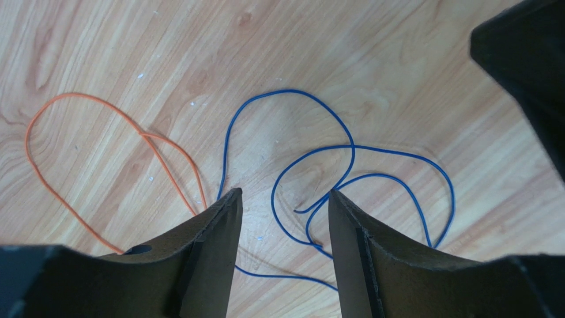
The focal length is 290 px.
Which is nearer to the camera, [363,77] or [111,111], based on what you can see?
[363,77]

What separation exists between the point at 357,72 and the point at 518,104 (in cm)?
9.0

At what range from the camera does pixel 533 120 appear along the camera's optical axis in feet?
0.289

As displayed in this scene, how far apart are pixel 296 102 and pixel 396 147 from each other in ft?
0.223

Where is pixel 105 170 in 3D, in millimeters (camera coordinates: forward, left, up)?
(222, 141, -7)

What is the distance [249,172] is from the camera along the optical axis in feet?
0.658

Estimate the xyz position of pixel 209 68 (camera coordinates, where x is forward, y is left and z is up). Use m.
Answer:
(0.183, 0.049, 0.060)

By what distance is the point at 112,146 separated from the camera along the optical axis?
21.4 cm

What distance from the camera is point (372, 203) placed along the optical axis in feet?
0.627

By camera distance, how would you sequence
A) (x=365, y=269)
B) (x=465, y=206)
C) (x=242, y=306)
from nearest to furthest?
(x=365, y=269)
(x=465, y=206)
(x=242, y=306)

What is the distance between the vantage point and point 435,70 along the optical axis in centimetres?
16.0

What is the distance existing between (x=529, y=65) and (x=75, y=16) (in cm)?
24.6

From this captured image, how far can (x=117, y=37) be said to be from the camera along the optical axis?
0.188m

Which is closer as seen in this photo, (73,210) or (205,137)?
(205,137)

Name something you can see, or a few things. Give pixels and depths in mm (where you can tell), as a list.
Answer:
- worktop [398, 53]: 161 mm
- orange cable [141, 134]
- blue cable [352, 146]

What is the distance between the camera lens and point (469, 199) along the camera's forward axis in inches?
7.03

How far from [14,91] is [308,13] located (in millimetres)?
227

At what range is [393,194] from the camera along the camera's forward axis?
187mm
